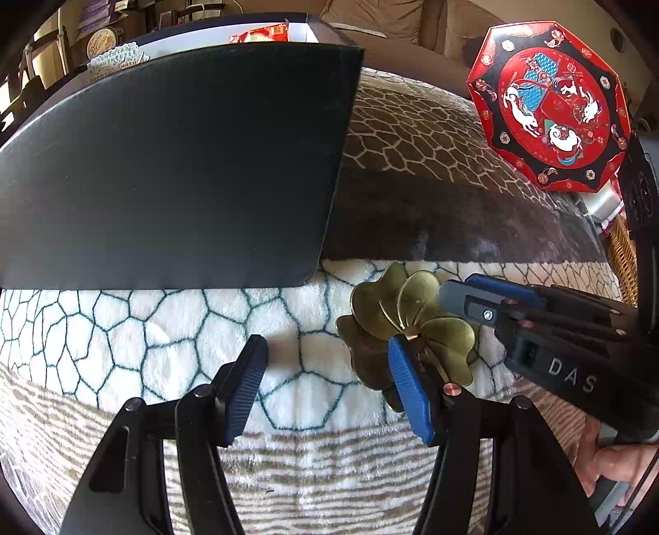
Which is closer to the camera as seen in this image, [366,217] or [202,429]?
[202,429]

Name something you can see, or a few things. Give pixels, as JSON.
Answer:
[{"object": "painted lid", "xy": [552, 107]}]

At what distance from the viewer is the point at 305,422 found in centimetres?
10.0

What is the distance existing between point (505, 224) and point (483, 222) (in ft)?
0.11

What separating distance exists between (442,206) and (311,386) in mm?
159

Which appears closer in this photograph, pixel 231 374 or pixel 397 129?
pixel 231 374

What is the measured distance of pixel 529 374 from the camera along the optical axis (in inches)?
3.08

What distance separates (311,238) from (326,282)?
4.4 cm

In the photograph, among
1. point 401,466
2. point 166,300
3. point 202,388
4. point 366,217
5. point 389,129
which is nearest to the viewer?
point 202,388

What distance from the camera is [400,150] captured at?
20.8 centimetres

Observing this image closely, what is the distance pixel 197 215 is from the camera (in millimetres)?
74

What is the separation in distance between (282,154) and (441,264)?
0.419 ft

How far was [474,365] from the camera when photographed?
123mm

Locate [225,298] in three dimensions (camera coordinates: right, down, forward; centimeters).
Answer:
(-5.2, 1.1, 12.2)

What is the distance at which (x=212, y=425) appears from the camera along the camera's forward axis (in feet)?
0.20

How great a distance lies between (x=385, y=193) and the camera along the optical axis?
17.5cm

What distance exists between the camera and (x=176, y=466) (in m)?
0.08

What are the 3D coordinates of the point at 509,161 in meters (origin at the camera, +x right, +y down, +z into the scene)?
(0.248, -0.158, 0.258)
